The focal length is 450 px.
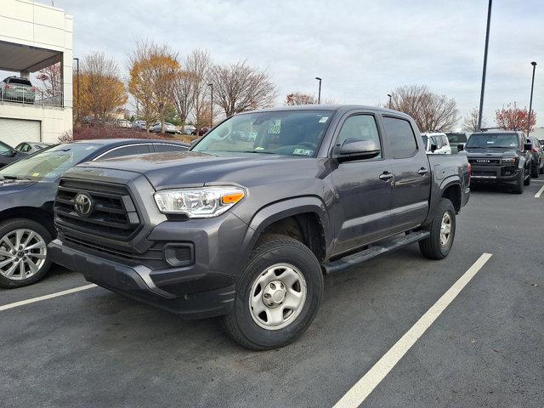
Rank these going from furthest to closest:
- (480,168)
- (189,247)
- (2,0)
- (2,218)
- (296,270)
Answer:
(2,0), (480,168), (2,218), (296,270), (189,247)

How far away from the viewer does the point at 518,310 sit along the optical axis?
4.14 m

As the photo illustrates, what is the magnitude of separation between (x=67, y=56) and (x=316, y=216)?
2521 centimetres

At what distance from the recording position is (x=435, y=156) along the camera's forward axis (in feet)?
18.2

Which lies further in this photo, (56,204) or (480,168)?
(480,168)

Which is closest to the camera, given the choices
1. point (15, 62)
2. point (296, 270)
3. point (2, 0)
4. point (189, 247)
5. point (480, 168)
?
point (189, 247)

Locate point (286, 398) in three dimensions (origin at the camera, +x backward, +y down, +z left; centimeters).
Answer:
(-273, 117, -9)

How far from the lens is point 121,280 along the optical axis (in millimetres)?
2863

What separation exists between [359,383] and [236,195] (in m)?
1.44

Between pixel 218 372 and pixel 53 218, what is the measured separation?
2910 mm

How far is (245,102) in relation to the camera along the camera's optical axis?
36.9 metres

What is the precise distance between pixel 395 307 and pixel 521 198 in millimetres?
10097

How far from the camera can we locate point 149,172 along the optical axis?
298cm

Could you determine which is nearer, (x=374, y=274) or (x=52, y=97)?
(x=374, y=274)

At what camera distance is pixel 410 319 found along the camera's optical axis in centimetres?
392

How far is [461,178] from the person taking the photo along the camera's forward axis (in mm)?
6059

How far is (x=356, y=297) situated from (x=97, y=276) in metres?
2.52

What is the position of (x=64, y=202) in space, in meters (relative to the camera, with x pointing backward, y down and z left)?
(-3.48, -0.01, 1.60)

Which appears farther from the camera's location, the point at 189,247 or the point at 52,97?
the point at 52,97

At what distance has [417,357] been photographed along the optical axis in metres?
3.23

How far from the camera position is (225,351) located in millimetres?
3326

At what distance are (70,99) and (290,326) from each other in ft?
84.2

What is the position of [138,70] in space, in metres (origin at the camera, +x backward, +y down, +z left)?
(-33.66, -9.97, 9.91)
